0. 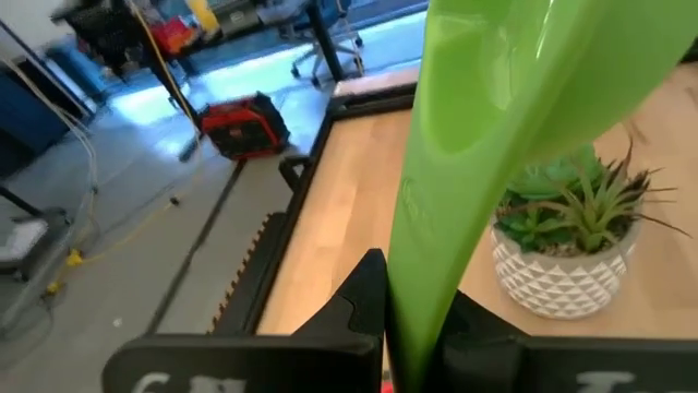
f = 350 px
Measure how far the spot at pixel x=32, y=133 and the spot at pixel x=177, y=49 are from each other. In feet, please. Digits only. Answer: 9.3
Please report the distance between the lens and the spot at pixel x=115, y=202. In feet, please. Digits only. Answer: 9.0
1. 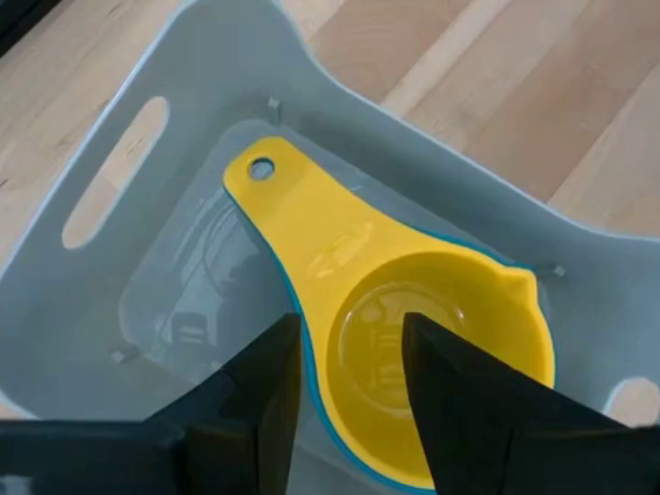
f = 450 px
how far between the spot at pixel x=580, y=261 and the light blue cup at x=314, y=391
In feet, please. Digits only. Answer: 0.4
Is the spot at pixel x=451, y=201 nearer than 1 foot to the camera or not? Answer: yes
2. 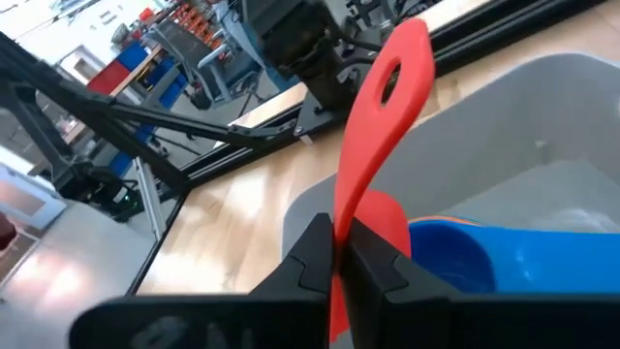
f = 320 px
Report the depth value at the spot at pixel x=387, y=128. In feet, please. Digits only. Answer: 0.2
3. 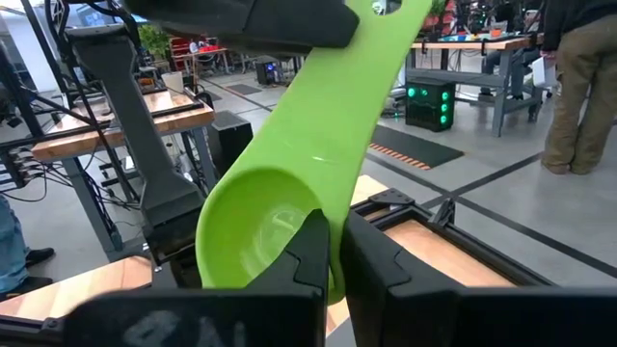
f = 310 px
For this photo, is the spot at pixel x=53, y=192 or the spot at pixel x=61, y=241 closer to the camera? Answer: spot at pixel x=61, y=241
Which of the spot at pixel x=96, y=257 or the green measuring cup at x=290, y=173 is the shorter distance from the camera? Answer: green measuring cup at x=290, y=173
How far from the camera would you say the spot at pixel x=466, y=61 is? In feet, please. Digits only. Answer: 12.4
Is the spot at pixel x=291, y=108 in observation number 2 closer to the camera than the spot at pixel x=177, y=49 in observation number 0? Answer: yes
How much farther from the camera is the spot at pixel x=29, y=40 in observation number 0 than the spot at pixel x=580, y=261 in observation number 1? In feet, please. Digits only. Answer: 11.0
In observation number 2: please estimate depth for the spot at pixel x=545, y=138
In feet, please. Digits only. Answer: 0.7
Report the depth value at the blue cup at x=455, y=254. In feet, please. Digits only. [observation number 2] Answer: 0.5
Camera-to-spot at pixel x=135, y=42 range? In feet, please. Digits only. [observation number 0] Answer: 6.7
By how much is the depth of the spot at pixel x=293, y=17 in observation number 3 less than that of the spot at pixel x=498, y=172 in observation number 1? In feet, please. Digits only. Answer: 0.4
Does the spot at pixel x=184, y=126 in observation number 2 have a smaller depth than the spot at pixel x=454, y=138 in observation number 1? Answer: no
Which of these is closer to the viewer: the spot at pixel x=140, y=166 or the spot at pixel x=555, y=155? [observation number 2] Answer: spot at pixel x=555, y=155
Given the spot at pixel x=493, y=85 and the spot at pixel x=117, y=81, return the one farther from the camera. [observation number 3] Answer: spot at pixel x=493, y=85
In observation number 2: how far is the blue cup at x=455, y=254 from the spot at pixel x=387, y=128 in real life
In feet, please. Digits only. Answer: 0.4
